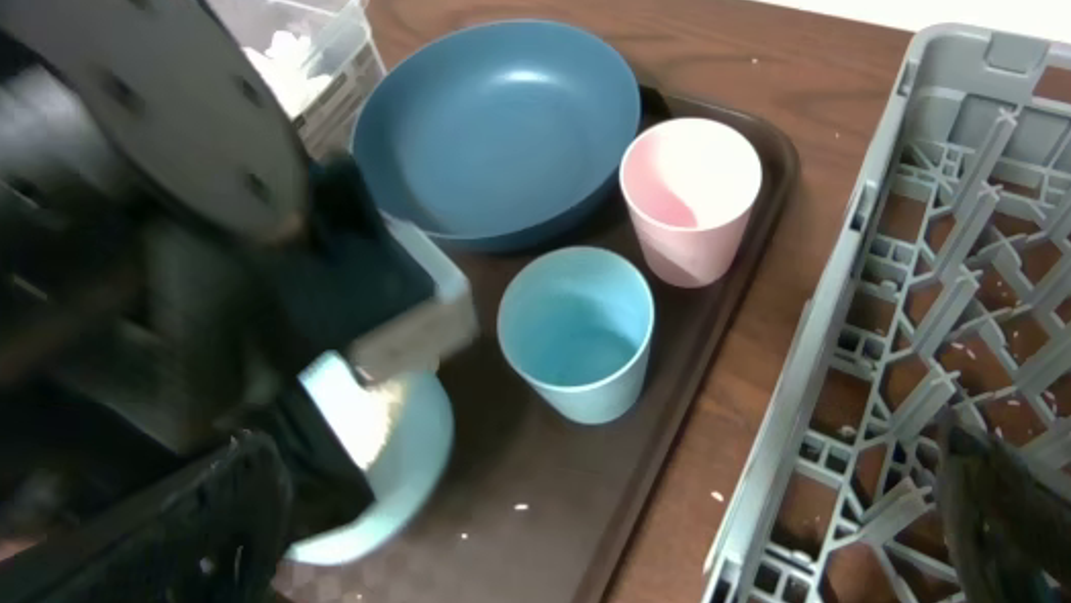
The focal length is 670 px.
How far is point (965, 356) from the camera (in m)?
0.363
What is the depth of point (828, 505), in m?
0.330
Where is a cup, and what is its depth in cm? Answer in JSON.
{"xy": [691, 166], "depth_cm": 38.6}
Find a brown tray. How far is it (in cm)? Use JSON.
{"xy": [536, 554], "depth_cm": 33.9}
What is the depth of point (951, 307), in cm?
32.1
